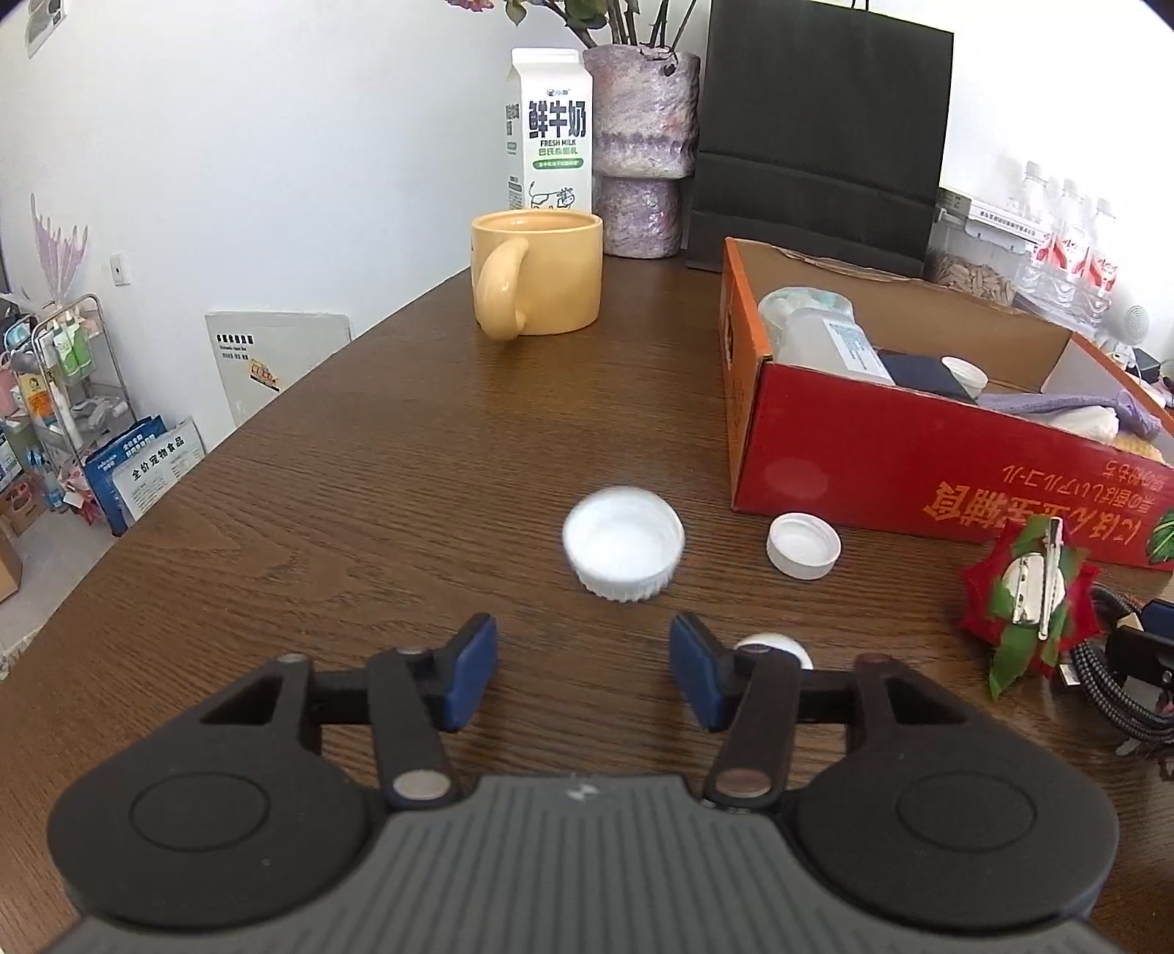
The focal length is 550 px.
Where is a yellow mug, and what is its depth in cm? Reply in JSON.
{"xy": [536, 260], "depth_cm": 33.8}
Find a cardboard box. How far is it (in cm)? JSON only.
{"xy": [833, 448], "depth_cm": 19.8}
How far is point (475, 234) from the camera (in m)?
0.348
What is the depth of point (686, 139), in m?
0.478
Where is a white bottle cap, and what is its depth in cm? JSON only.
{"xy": [621, 534], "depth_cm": 18.8}
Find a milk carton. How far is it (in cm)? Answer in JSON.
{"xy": [548, 84], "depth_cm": 41.8}
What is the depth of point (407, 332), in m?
0.384
